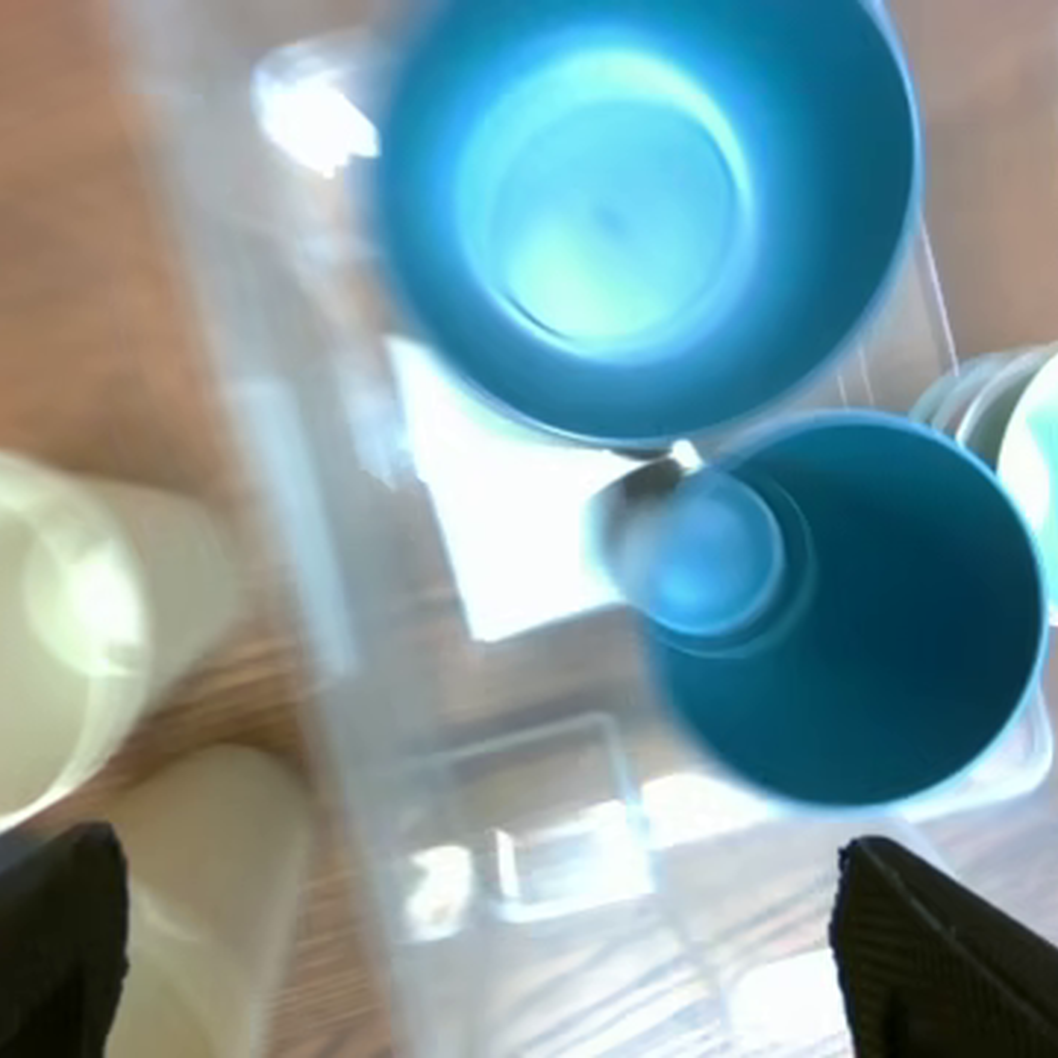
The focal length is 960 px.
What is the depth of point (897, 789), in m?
0.216
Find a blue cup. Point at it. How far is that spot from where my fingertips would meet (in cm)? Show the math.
Where the fingertips would meet: pixel (480, 870), depth ≈ 9.5 cm
Blue cup: pixel (650, 166), depth ≈ 34.8 cm
Ahead = object depth - fingertip depth = 34.8 - 9.5 = 25.3 cm
Right of the fingertips ≈ 6.0 cm
Down from the fingertips ≈ -16.8 cm
Straight-line distance = √(ahead² + right² + down²) = √(25.3² + 6.0² + (-16.8)²) = 31.0 cm
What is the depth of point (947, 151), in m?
0.383
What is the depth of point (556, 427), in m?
0.293
